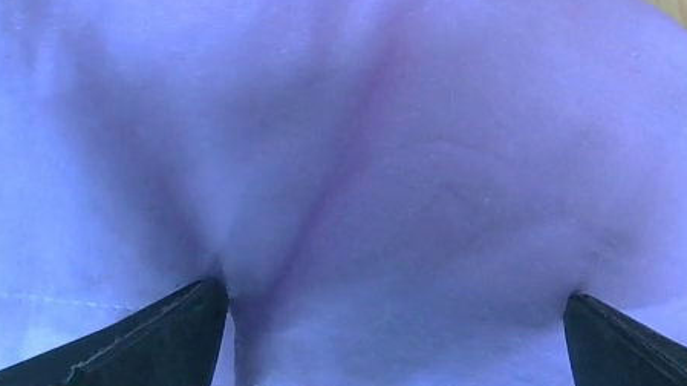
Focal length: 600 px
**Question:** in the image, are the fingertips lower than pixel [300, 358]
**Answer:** no

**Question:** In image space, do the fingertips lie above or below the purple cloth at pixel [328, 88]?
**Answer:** below

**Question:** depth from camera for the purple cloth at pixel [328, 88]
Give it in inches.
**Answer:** 4.7 inches

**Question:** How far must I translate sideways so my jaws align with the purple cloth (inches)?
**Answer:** left by 0.5 inches

